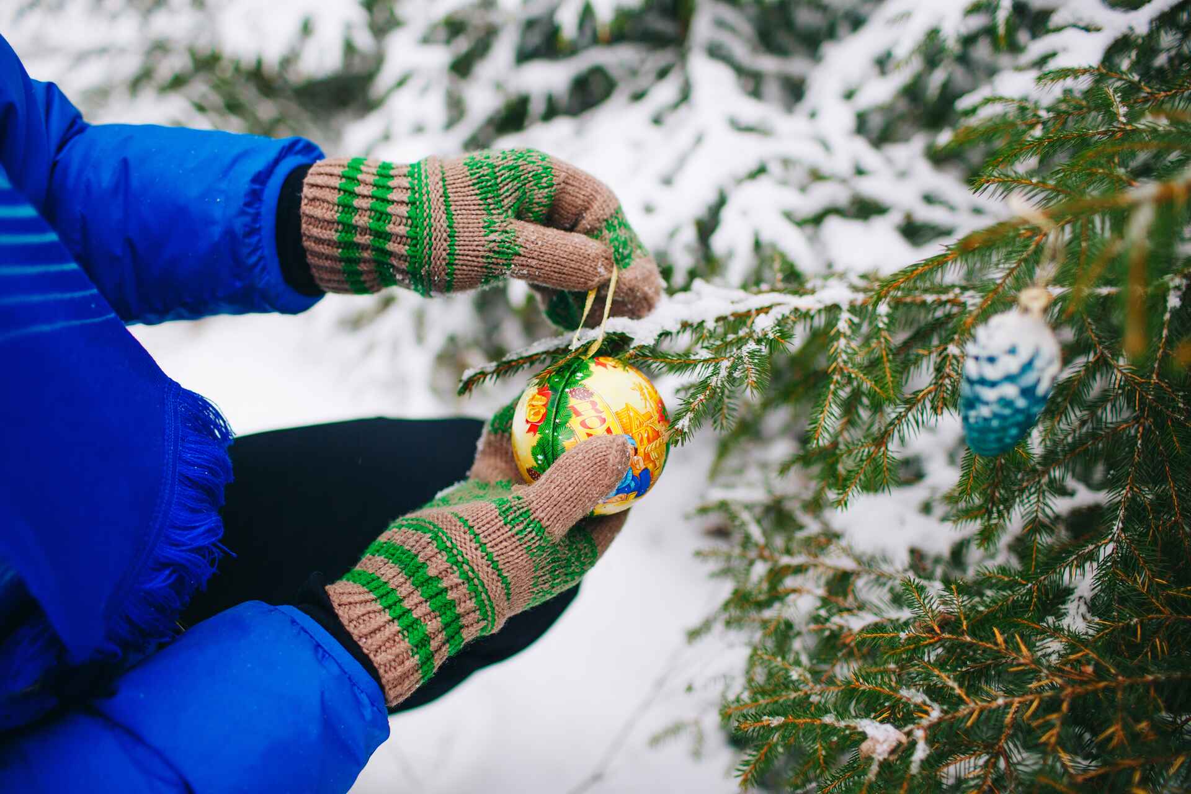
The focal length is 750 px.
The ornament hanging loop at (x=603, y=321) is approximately 1.4 cm in width.
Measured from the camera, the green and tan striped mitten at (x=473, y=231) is 42.9 cm away.
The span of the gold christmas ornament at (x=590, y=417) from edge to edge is 8.7 cm.
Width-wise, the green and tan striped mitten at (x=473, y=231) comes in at 8.0 cm.
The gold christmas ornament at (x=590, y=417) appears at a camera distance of 41.6 cm.
